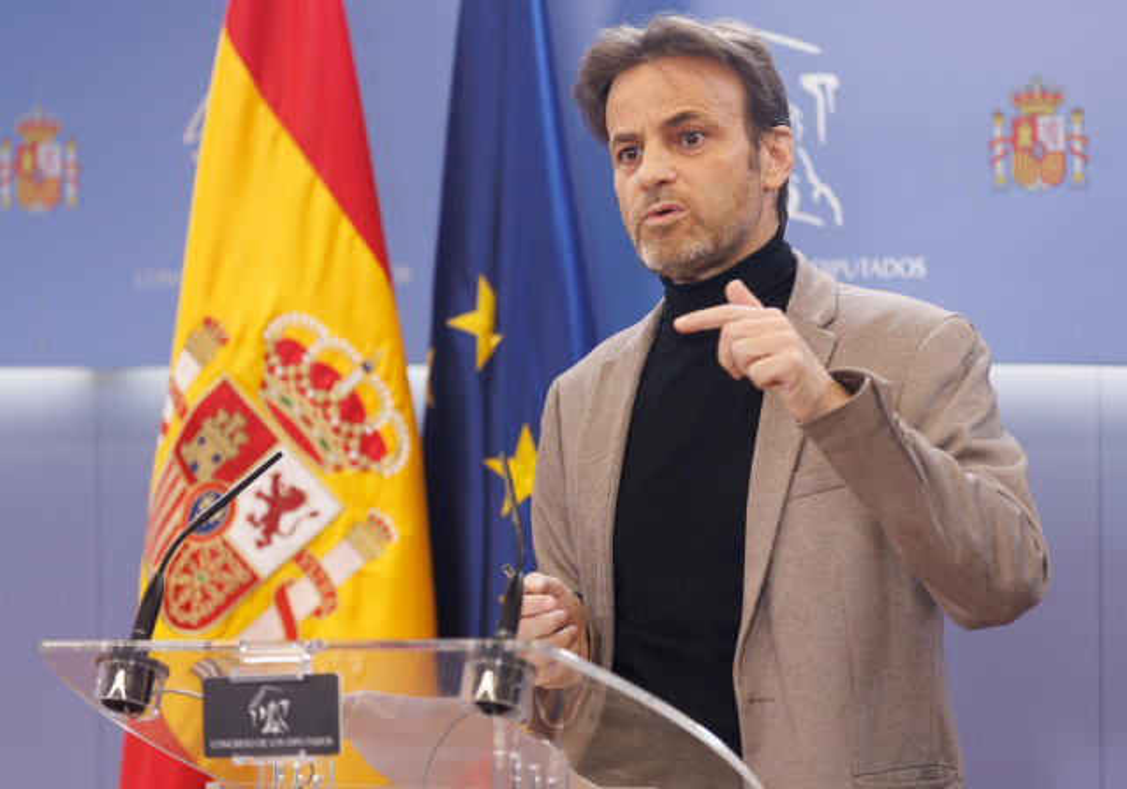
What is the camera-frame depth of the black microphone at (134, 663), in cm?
229.0
